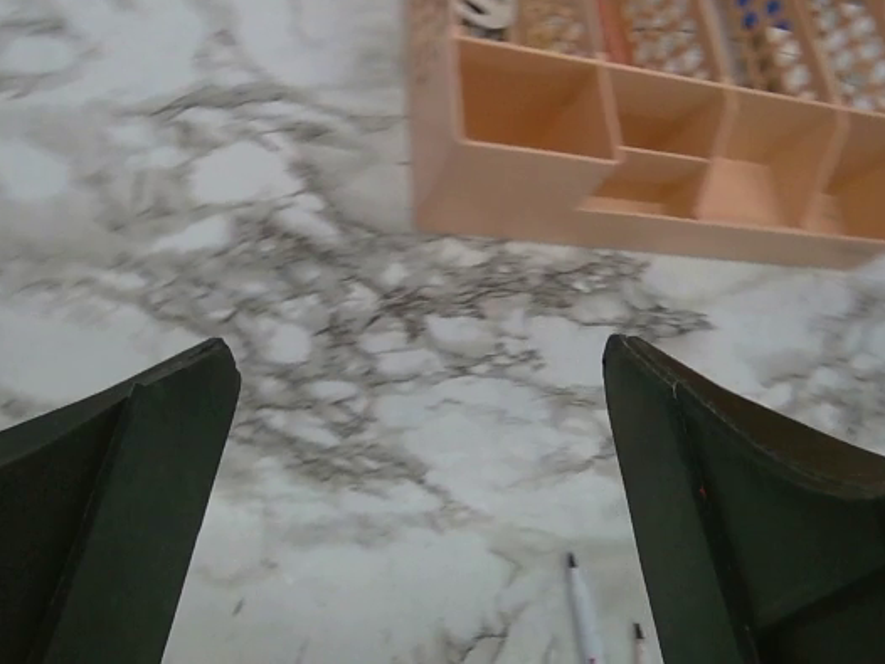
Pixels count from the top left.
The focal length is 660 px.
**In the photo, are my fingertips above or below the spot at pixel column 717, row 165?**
The fingertips appear below the spot at pixel column 717, row 165 in the photo.

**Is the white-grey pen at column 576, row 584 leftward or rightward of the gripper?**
Going by the photo, right.

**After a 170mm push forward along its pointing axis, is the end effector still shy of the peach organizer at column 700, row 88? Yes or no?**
yes

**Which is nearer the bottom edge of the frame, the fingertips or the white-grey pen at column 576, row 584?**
The white-grey pen at column 576, row 584 is nearer the bottom of the frame than the fingertips.

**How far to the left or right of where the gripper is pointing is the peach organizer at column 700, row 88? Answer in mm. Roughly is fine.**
148mm to the right, more or less.

